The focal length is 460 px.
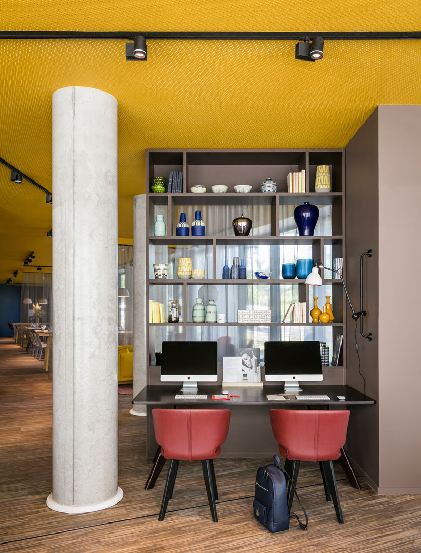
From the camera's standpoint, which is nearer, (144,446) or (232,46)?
(232,46)

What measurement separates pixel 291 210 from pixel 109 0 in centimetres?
327

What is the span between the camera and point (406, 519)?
11.2ft

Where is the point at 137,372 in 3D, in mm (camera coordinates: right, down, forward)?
(-1114, 1461, 6949)

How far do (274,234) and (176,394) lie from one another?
2018 millimetres

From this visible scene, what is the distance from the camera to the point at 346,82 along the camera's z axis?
3518 mm

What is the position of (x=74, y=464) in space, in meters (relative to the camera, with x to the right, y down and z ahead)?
(-1.04, 1.44, 3.50)

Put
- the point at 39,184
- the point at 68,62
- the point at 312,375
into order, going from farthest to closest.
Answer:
the point at 39,184
the point at 312,375
the point at 68,62

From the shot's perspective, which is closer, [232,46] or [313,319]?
[232,46]

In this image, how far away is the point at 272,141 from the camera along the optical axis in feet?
15.6

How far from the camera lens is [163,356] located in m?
4.43

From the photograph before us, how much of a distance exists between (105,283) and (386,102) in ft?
9.18

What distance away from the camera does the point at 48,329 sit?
729 inches

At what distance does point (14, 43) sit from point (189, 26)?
3.77 ft

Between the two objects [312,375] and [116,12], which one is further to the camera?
[312,375]

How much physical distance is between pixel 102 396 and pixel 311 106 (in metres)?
2.98

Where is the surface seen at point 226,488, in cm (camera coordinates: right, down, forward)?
(14, 187, 405)

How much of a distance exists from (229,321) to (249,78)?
2.66 m

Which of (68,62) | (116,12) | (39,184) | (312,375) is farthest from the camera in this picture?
(39,184)

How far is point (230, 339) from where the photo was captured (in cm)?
521

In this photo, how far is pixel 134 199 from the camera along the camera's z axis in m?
6.95

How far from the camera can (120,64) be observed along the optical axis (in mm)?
3219

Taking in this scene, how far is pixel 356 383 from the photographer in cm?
452
